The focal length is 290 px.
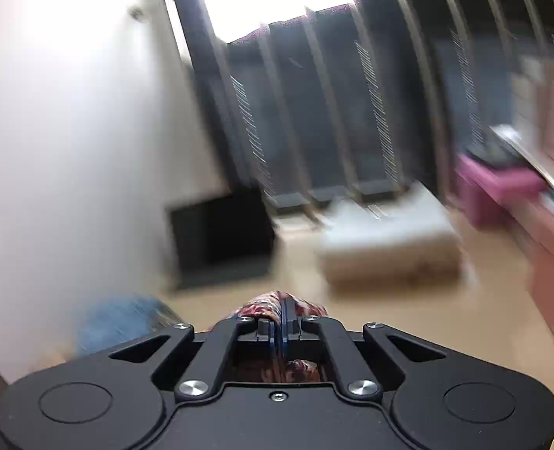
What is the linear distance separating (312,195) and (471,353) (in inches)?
24.30

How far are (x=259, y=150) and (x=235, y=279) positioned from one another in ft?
1.306

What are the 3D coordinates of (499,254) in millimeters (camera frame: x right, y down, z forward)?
(422, 53, 428)

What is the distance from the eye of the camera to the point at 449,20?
50.6 centimetres

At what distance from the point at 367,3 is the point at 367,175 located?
491 millimetres

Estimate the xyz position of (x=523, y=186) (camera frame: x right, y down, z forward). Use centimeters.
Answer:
(45.4, -7.6, 38.5)

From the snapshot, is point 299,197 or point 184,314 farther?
point 299,197

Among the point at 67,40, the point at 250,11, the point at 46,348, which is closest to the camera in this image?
the point at 46,348

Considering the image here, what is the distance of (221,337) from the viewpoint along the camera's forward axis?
0.080 m

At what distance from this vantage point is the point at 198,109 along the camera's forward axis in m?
0.838

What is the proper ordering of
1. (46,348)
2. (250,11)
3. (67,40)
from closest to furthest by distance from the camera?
(46,348) → (67,40) → (250,11)

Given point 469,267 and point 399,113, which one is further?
point 399,113

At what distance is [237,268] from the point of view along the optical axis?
2.318ft

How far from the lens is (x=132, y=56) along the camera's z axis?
27.61 inches

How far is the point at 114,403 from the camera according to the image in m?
0.044

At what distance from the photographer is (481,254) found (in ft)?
1.488

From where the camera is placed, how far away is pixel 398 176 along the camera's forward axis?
71.6 cm

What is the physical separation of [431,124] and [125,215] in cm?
83.4

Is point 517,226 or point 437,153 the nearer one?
point 517,226

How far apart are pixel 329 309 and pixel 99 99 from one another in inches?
29.17

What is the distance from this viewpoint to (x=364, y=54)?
0.633 meters

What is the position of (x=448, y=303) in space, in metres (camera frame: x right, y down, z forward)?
(0.264, 0.118, 0.377)

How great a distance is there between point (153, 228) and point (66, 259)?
0.959ft
